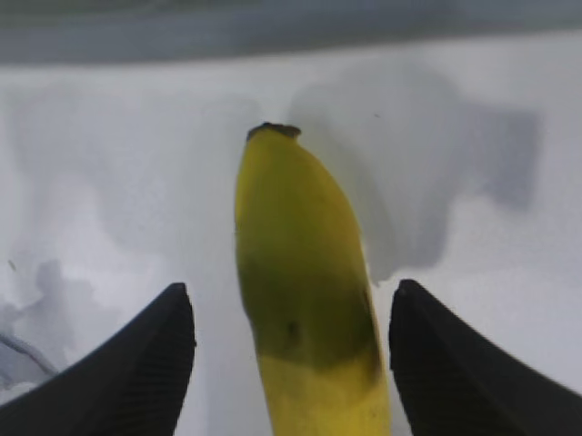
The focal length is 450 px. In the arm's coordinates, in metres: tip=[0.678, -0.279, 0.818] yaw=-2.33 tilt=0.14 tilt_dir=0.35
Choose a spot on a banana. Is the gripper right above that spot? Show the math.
Banana: pixel (305, 309)
Going straight down, the gripper lands at: (288, 294)
Gap right in the picture ≈ 0.005 m
Gap up in the picture ≈ 0.005 m (measured parallel to the ground, though from here the point appears below the landing spot)
Picture right, in the arm's axes = (cos(yaw), sin(yaw)) = (cos(-2.33), sin(-2.33)) = (-0.688, -0.725)
Picture up, in the arm's axes = (-sin(yaw), cos(yaw)) = (0.725, -0.688)
Move = gap right × picture right + gap up × picture up = 0.005 × (-0.688, -0.725) + 0.005 × (0.725, -0.688) = (0.000, -0.007) m
Target = tip + move = (0.678, -0.279) + (0.000, -0.007) = (0.678, -0.286) m
Distance to move = √(0.000² + (-0.007)²) = 0.007 m
Lined up (within 0.02 m)? 0.007 < 0.02, so yes
